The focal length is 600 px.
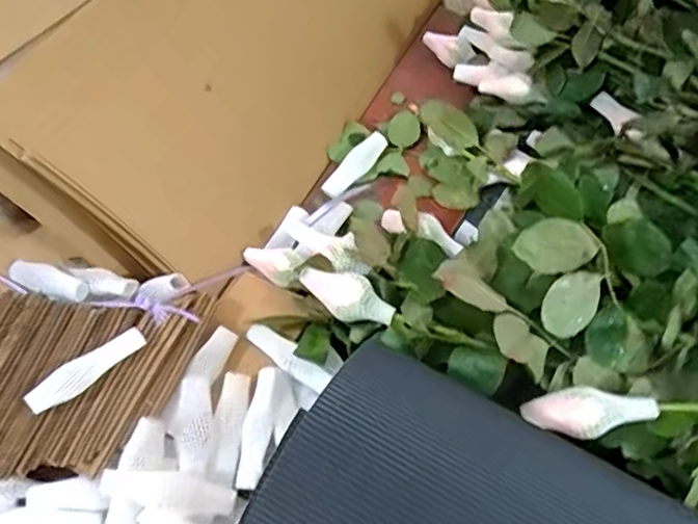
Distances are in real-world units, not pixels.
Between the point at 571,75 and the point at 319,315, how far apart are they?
1.188ft

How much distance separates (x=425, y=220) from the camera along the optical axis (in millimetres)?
541

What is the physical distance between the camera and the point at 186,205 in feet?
1.972

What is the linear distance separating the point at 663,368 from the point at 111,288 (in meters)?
0.447

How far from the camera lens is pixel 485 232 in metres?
0.523

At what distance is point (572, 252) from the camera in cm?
43.8

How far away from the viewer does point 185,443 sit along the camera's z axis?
1.492 feet

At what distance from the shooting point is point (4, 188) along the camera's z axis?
540 mm

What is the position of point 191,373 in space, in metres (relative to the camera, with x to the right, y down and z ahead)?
(-0.124, 0.088, 0.478)

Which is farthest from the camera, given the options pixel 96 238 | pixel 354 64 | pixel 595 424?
pixel 354 64

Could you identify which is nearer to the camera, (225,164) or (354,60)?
(225,164)

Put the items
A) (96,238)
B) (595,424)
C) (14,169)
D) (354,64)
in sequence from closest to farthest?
(595,424) < (14,169) < (96,238) < (354,64)

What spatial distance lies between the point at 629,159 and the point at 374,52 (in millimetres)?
312

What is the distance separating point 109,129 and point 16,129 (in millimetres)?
75

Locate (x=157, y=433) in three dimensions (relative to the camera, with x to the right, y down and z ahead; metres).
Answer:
(-0.141, 0.126, 0.444)

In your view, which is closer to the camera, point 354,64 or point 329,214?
point 329,214

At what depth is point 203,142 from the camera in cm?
59.1

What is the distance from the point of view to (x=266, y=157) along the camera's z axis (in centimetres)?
62.6

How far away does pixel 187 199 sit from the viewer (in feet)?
1.967

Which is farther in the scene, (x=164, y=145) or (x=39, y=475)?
(x=164, y=145)

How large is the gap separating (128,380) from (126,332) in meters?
0.038

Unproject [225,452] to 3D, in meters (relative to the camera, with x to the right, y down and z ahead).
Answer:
(-0.095, 0.147, 0.465)

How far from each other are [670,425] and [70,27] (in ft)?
1.927
